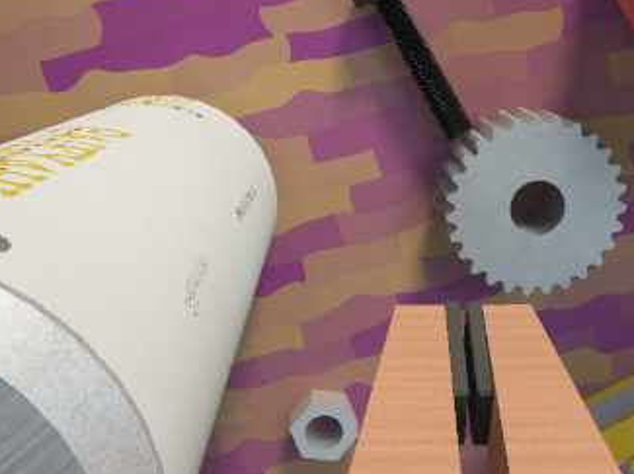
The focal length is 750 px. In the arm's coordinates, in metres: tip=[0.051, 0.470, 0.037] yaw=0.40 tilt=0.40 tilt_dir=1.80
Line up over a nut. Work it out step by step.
Nut: pixel (324, 441)
Spot straight below the gripper: (405, 192)
Error right in the picture ≈ -0.023 m
Error up in the picture ≈ -0.069 m
Picture right, in the arm's axes = (cos(yaw), sin(yaw)) = (cos(0.40), sin(0.40)) = (0.921, 0.389)
Picture up, in the arm's axes = (-sin(yaw), cos(yaw)) = (-0.389, 0.921)
Move = error right × picture right + error up × picture up = -0.023 × (0.921, 0.389) + (-0.069) × (-0.389, 0.921) = (0.006, -0.072) m
Target = tip + move = (0.051, 0.470) + (0.006, -0.072) = (0.057, 0.398) m
Distance to move = √(0.006² + (-0.072)²) = 0.072 m
Lined up before moving (within 0.02 m)? 0.072 ≥ 0.02, so no
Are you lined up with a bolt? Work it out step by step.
Bolt: pixel (412, 47)
Spot straight below the gripper: (405, 192)
Error right in the picture ≈ 0.002 m
Error up in the picture ≈ 0.037 m
Picture right, in the arm's axes = (cos(yaw), sin(yaw)) = (cos(0.40), sin(0.40)) = (0.921, 0.389)
Picture up, in the arm's axes = (-sin(yaw), cos(yaw)) = (-0.389, 0.921)
Move = error right × picture right + error up × picture up = 0.002 × (0.921, 0.389) + 0.037 × (-0.389, 0.921) = (-0.013, 0.035) m
Target = tip + move = (0.051, 0.470) + (-0.013, 0.035) = (0.038, 0.505) m
Distance to move = √((-0.013)² + 0.035²) = 0.037 m
Lined up (within 0.02 m)? 0.037 ≥ 0.02, so no
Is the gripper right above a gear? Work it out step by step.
Gear: pixel (558, 215)
Spot straight below the gripper: (405, 192)
Error right in the picture ≈ 0.037 m
Error up in the picture ≈ -0.003 m
Picture right, in the arm's axes = (cos(yaw), sin(yaw)) = (cos(0.40), sin(0.40)) = (0.921, 0.389)
Picture up, in the arm's axes = (-sin(yaw), cos(yaw)) = (-0.389, 0.921)
Move = error right × picture right + error up × picture up = 0.037 × (0.921, 0.389) + (-0.003) × (-0.389, 0.921) = (0.035, 0.012) m
Target = tip + move = (0.051, 0.470) + (0.035, 0.012) = (0.086, 0.482) m
Distance to move = √(0.035² + 0.012²) = 0.037 m
Lined up (within 0.02 m)? 0.037 ≥ 0.02, so no
